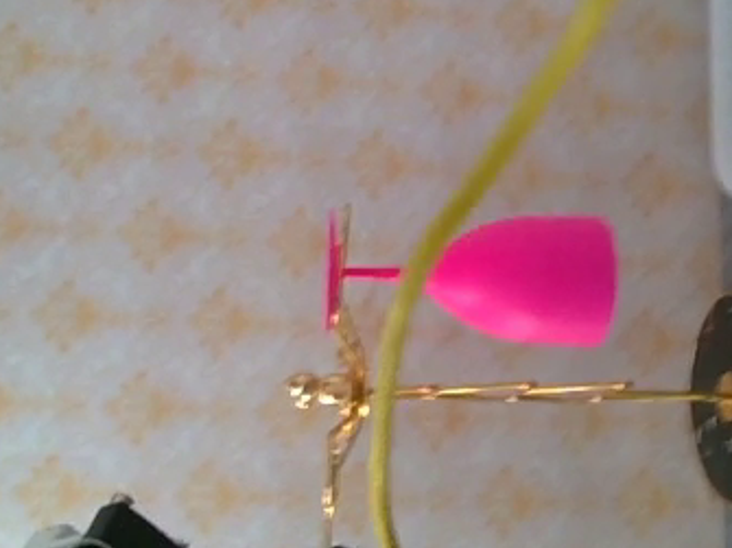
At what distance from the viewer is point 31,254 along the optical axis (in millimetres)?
735

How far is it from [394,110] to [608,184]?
20.2cm

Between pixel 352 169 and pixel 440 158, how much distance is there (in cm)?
7.7

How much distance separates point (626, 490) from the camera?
0.718 m

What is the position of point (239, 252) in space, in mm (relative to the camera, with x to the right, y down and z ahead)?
(-103, -18, 737)

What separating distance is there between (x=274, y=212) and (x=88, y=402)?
0.214 m

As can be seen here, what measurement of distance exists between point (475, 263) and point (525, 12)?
36.8cm

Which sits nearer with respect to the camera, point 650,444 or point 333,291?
point 333,291

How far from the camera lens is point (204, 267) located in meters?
0.735

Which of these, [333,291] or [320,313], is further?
[320,313]

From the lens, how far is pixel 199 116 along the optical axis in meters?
0.750

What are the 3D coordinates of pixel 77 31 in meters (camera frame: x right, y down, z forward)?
(-0.239, -0.203, 0.758)

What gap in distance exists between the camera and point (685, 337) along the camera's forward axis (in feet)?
2.408

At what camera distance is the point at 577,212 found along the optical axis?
74.7cm

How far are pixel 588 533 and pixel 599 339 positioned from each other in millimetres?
284

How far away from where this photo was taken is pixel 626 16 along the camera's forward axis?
768mm

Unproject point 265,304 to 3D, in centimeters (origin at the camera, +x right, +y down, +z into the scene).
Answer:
(-8.1, 2.6, 73.3)

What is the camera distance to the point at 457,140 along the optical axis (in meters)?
0.753

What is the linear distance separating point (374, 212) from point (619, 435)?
288mm

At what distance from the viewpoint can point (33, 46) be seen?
0.756 metres
